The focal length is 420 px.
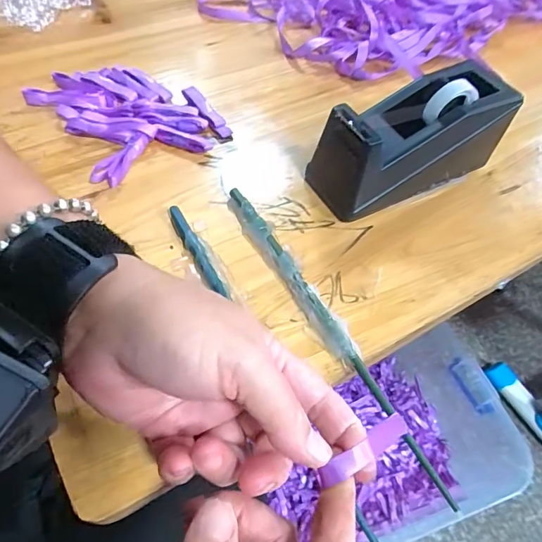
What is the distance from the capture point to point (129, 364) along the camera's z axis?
16.5 centimetres

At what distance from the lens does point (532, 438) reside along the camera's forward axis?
0.95 meters

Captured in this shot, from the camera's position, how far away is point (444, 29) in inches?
18.81

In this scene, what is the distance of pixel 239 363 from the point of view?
0.541 ft

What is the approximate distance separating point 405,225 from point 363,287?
0.226ft

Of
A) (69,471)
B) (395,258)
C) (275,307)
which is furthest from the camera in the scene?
(395,258)

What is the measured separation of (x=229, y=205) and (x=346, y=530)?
21.7 cm

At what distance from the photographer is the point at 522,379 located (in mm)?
1046

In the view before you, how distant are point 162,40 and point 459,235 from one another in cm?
35.8

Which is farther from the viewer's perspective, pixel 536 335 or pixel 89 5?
pixel 536 335

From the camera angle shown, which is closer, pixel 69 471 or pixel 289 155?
pixel 69 471

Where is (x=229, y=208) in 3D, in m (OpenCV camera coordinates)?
(-0.031, -0.046, 0.314)

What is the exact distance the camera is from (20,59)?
407 mm

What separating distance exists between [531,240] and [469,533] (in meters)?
0.78

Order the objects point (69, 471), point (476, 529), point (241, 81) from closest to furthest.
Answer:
point (69, 471)
point (241, 81)
point (476, 529)

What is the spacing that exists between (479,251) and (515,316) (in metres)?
0.98

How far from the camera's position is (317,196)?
1.076ft

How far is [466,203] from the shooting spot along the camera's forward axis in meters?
0.34

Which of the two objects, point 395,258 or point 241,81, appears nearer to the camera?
point 395,258

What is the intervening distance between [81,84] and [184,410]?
30.7 centimetres

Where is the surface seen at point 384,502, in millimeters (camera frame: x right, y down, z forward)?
(194, 395, 720)

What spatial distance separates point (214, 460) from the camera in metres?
0.17

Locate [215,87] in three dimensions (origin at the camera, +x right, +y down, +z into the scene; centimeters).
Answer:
(-5.3, -17.5, 40.4)
